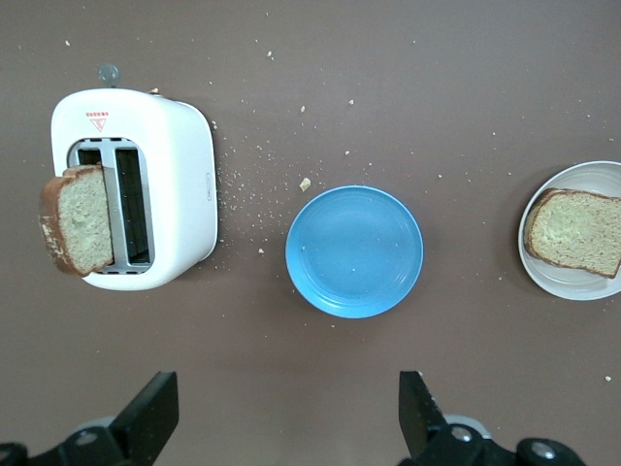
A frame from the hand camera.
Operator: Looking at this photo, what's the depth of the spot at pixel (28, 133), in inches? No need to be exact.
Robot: Roughly 22 inches
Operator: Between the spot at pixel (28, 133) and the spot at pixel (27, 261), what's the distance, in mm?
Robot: Roughly 202 millimetres
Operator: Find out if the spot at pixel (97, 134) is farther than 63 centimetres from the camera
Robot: No
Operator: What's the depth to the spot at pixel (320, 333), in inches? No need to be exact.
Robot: Roughly 24 inches
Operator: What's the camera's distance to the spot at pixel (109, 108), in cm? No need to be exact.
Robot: Roughly 38 centimetres
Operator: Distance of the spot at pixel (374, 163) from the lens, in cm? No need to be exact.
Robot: Roughly 54 centimetres
